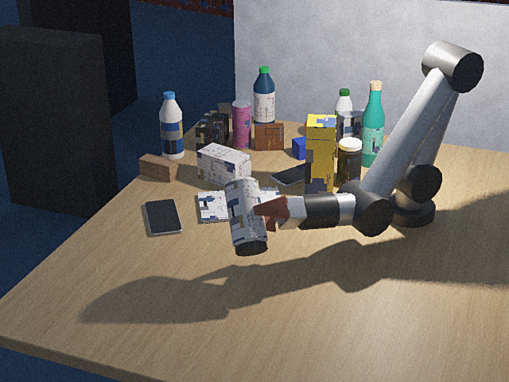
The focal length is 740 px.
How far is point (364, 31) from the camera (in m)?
2.28
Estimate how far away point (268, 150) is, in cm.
207.5
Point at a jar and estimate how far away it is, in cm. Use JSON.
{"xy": [245, 217], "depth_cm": 148.1}
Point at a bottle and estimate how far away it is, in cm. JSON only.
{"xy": [264, 97], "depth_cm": 217.5}
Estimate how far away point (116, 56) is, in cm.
422.6
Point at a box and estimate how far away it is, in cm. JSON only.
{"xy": [222, 164], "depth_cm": 186.1}
